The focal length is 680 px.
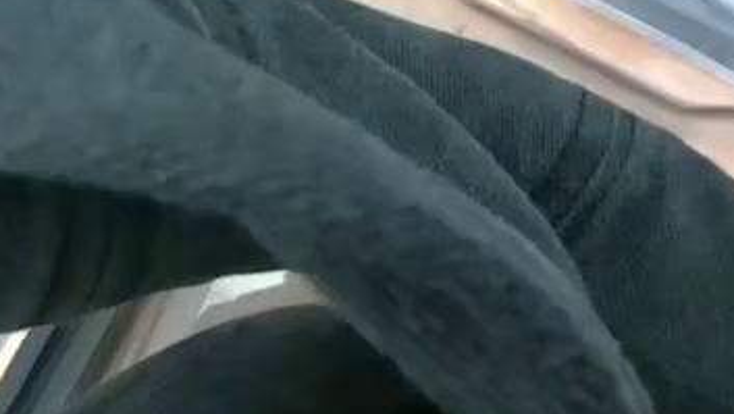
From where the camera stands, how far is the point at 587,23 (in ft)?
0.686

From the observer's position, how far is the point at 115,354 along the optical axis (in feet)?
0.748

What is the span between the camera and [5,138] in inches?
2.56

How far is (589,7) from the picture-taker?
209mm

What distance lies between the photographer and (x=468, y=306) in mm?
60
